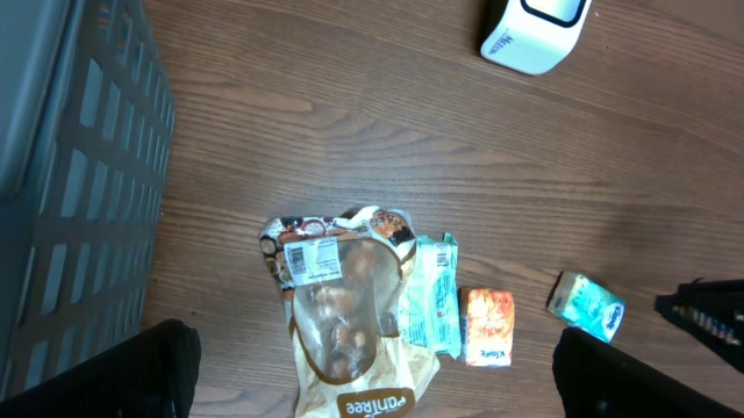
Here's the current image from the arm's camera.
how far r the fingers from the white barcode label at (x=310, y=256)

The gap is 0.249 meters.

Question for the scene: gripper goes 0.1 meters ahead in its facing direction — is the teal packet at (x=589, y=308) still beyond it? True or false?

True.

Operator check: the teal packet at (x=589, y=308) left or right of TCP?

Going by the photo, right.

